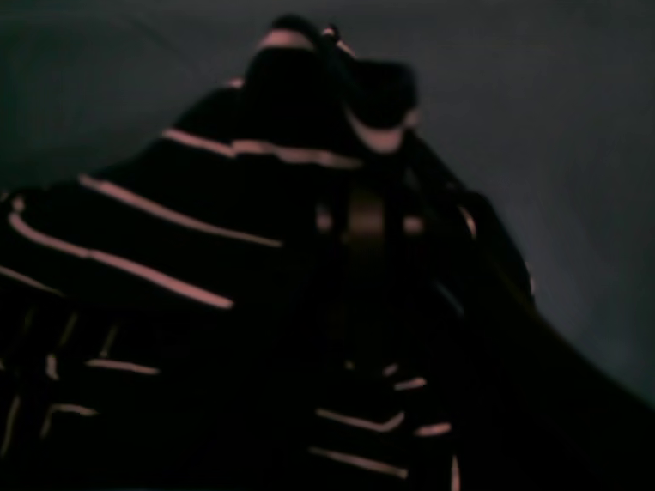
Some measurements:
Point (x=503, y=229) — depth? 227 millimetres, roughly.
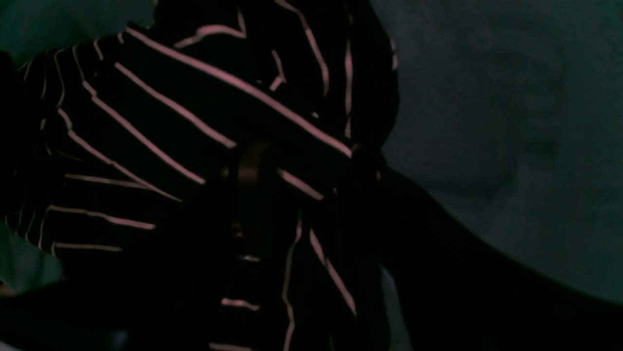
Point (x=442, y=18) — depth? 147 millimetres, roughly.
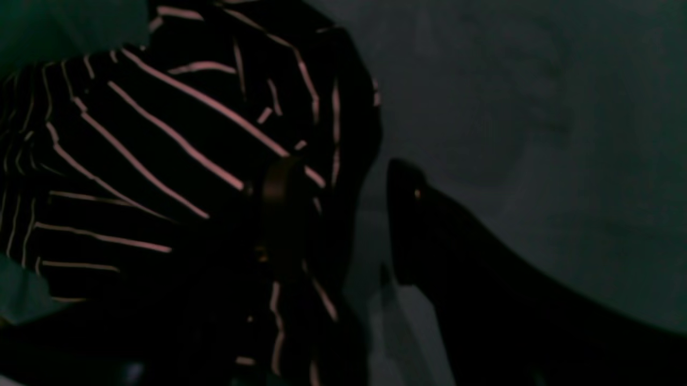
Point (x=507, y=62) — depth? 169 millimetres, roughly.
